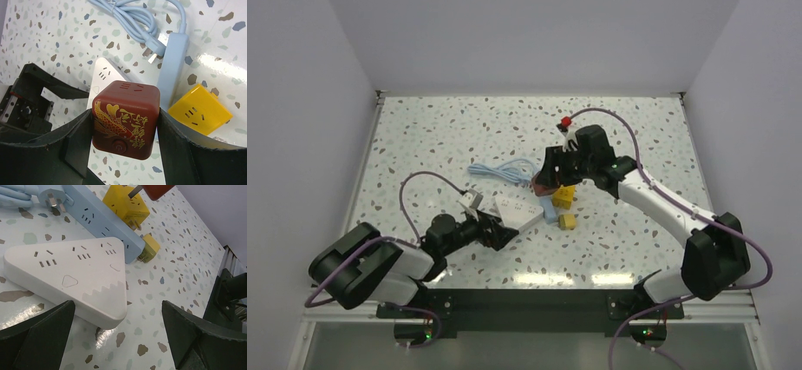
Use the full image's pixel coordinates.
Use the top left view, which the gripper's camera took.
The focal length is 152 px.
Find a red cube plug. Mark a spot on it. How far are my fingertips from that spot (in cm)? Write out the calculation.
Where the fingertips would meet: pixel (125, 113), depth ≈ 14.9 cm
Red cube plug: pixel (125, 119), depth ≈ 12.3 cm
Forward = object depth − fingertip depth = 12.3 − 14.9 = -2.6 cm
Right of the fingertips ≈ 0.1 cm
Down from the fingertips ≈ 0.2 cm
Total distance = √(forward² + right² + down²) = √((-2.6)² + 0.1² + 0.2²) = 2.6 cm
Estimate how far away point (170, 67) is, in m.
0.227
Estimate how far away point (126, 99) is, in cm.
12.2
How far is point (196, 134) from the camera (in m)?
0.084
